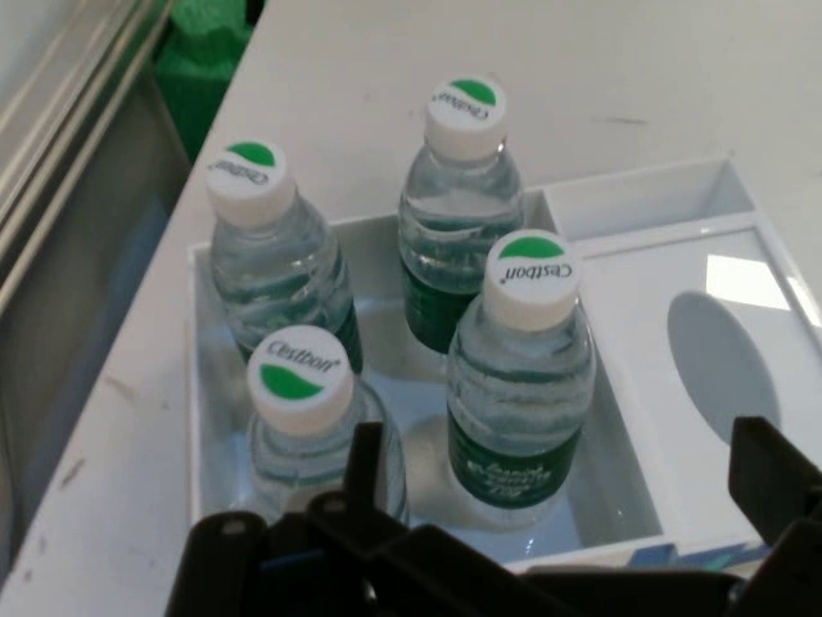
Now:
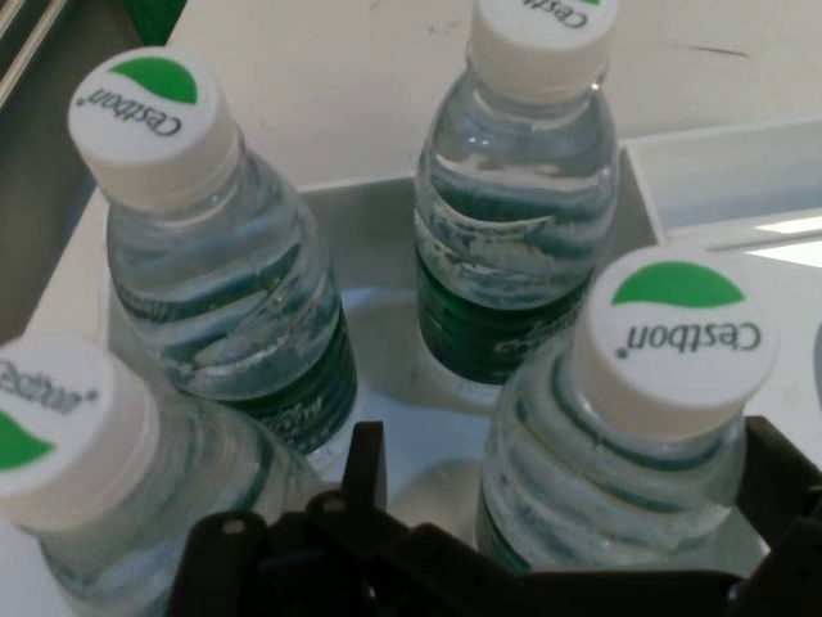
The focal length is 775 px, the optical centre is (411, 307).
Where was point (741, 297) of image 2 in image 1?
[562, 252]
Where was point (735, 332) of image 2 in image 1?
[558, 269]
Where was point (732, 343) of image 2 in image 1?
[557, 274]
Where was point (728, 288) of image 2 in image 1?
[555, 248]
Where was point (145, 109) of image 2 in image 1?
[246, 169]
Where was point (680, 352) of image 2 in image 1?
[531, 279]
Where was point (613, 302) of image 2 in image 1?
[499, 258]
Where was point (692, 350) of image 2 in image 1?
[537, 278]
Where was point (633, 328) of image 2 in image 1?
[509, 269]
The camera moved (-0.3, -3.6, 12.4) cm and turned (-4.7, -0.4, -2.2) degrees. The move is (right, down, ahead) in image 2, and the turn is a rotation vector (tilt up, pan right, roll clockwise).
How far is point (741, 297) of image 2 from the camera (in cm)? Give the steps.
In image 1: (562, 252)
Lens distortion: small
Without the rotation = (562, 252) rotated by (4.7, 0.4, 2.2) degrees = (572, 194)
Disparity in x = 572 - 741 = -169 px
Pixels from centre = 572 - 411 = 161 px
Depth = (focal length * move right - pixels from centre * move ahead) / disparity = (775 * (-0.3) - 161 * 12.4) / (-169) = (-232.5 - 1996.4) / (-169) = -2228.9 / (-169) = 13.2 cm
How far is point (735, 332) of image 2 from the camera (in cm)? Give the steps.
In image 1: (558, 269)
Lens distortion: small
Without the rotation = (558, 269) rotated by (4.7, 0.4, 2.2) degrees = (567, 211)
Disparity in x = 567 - 735 = -168 px
Pixels from centre = 567 - 411 = 156 px
Depth = (focal length * move right - pixels from centre * move ahead) / disparity = (775 * (-0.3) - 156 * 12.4) / (-168) = (-232.5 - 1934.4) / (-168) = -2166.9 / (-168) = 12.9 cm
